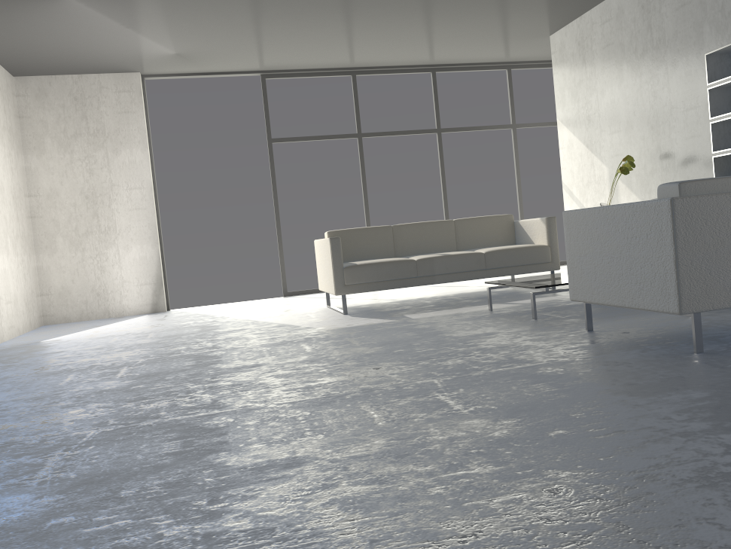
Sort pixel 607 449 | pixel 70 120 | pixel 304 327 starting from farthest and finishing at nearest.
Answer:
pixel 70 120 → pixel 304 327 → pixel 607 449

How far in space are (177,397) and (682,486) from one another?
1917 mm

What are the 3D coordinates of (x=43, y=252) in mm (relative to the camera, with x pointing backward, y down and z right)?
(-6770, -220, -3248)

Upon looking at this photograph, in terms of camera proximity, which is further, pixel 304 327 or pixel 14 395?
pixel 304 327

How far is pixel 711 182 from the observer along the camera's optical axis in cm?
256

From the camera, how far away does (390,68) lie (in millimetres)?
7625

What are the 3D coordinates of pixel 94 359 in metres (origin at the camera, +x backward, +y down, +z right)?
(-3.96, 0.50, -1.60)

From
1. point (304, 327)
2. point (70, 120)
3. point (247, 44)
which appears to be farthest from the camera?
point (70, 120)

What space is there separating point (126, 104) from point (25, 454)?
5567 mm

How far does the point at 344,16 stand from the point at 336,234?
75.5 inches

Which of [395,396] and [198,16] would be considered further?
[198,16]

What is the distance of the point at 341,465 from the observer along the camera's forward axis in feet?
5.42

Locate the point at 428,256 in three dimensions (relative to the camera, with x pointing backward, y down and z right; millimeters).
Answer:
(-5213, -141, 495)

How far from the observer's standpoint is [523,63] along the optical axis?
26.2 ft

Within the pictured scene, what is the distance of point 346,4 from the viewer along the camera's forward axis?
5496 mm

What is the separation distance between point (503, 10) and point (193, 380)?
15.2ft

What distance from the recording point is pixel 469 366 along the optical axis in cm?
269

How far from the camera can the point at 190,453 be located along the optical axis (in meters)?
1.88

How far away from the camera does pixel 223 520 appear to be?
4.55 feet

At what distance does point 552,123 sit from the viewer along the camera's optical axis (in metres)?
8.15

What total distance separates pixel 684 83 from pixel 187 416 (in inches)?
182

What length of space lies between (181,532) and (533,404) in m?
1.12

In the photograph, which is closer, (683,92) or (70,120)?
(683,92)
